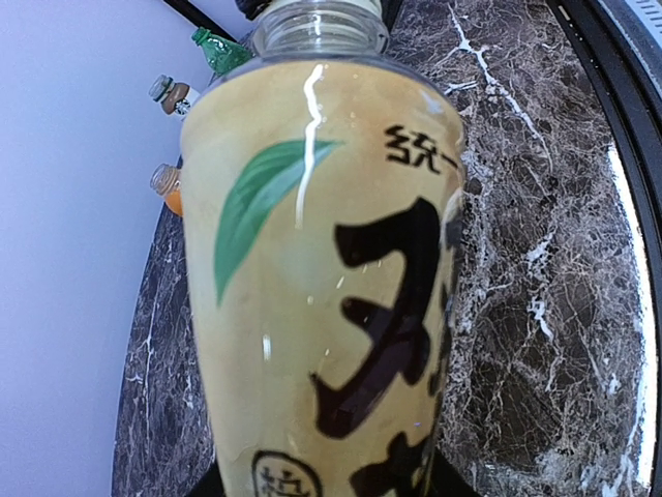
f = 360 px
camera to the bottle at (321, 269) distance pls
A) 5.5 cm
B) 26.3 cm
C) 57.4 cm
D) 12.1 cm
A)

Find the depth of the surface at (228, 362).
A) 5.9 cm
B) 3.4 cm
A)

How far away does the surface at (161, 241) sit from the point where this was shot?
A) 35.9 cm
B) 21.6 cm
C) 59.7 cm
C)

